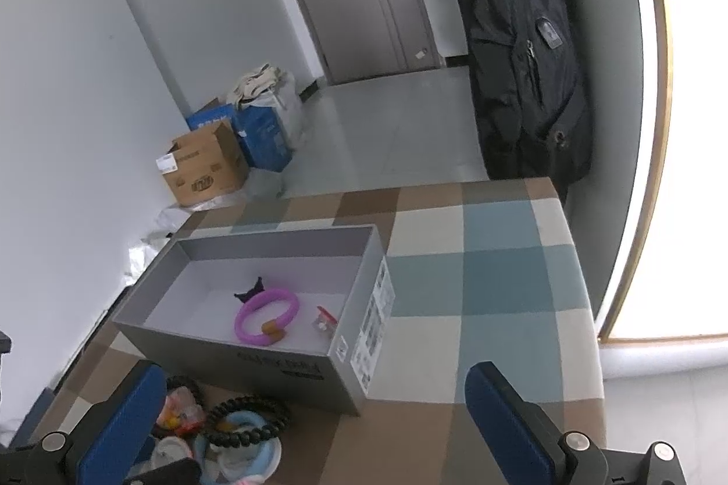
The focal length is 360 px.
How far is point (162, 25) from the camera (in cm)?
119.4
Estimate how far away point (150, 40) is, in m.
1.158
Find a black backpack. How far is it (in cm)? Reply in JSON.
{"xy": [525, 71], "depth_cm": 33.6}
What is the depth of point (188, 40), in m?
1.344
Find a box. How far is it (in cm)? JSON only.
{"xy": [179, 310], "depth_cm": 29.9}
